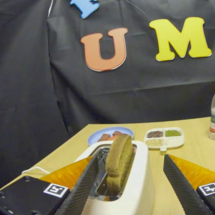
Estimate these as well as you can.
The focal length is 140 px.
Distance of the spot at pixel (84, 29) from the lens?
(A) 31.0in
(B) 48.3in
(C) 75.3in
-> (A)
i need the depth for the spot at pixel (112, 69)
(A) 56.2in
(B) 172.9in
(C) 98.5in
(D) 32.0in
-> (D)
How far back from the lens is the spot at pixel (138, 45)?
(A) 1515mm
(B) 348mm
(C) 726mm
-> (C)
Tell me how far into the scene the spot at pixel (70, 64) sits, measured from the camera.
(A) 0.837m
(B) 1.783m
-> (A)
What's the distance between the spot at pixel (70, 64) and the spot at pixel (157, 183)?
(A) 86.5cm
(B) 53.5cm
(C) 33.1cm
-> (A)
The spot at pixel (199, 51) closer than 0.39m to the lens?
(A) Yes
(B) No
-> (B)
